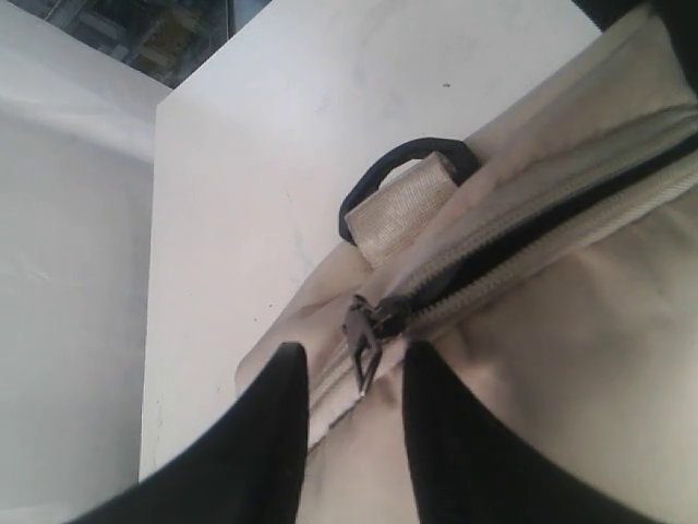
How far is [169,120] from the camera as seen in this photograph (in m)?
0.793

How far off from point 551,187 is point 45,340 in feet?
2.040

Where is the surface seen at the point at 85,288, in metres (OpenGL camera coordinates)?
(-0.320, -0.062, -0.662)

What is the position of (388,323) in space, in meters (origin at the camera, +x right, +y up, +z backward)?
(0.009, -0.019, -0.121)

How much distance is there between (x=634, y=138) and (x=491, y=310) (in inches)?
2.13

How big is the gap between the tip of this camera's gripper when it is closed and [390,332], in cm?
1.3

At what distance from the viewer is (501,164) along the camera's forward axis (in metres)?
0.130

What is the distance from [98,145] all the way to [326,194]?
43.8 centimetres

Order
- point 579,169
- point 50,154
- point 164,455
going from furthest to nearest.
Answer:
point 50,154 > point 164,455 > point 579,169

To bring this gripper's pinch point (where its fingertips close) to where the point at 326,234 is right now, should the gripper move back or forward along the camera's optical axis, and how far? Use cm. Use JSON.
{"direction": "forward", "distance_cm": 36.0}

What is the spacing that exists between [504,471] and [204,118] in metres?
0.703

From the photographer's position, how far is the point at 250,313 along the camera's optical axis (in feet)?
1.709

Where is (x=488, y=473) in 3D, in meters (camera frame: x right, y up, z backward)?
(0.018, -0.030, -0.070)

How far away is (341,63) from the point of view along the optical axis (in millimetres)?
537

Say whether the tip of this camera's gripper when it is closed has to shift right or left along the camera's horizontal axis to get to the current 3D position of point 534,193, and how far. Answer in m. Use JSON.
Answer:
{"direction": "right", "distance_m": 0.041}

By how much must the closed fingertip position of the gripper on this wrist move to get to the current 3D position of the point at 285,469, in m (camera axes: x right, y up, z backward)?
(-0.012, -0.006, 0.032)

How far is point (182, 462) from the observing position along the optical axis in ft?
0.239

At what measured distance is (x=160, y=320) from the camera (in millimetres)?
638

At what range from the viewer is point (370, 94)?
0.494 m

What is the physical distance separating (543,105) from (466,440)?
3.85 inches

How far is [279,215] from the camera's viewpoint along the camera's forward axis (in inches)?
21.10

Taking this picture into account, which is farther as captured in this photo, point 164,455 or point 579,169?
point 164,455

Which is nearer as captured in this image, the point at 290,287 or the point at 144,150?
the point at 290,287

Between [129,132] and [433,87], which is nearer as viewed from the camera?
[433,87]

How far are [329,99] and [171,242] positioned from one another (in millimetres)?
285

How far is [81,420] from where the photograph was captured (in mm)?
592

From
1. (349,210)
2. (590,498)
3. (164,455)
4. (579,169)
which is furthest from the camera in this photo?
(164,455)
